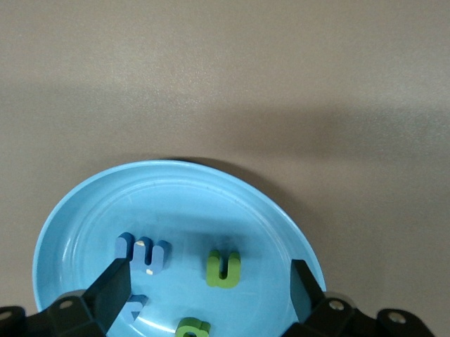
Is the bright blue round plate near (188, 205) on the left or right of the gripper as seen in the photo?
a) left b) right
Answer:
a) left
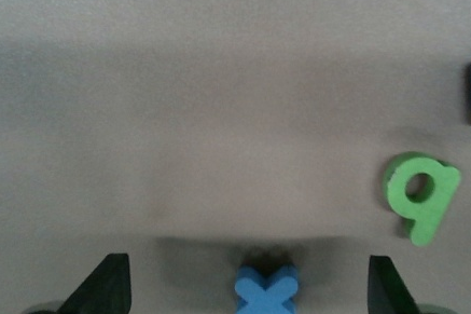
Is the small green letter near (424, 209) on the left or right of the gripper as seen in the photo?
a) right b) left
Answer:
a) right
